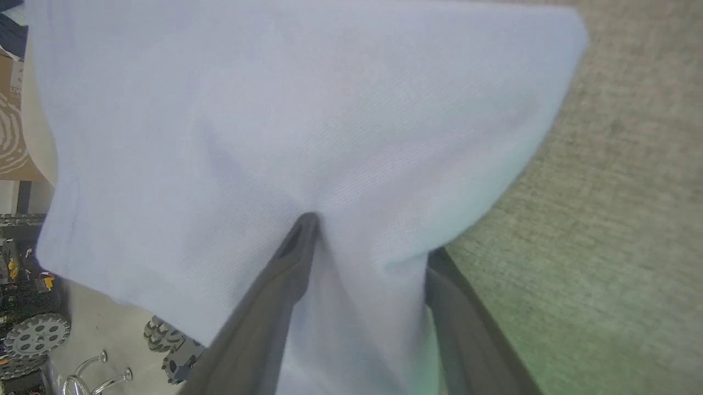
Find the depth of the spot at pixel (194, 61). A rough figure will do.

Approximately 14 cm

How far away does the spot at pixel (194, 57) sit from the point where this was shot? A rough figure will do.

Approximately 14 cm

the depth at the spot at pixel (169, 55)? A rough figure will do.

Approximately 15 cm

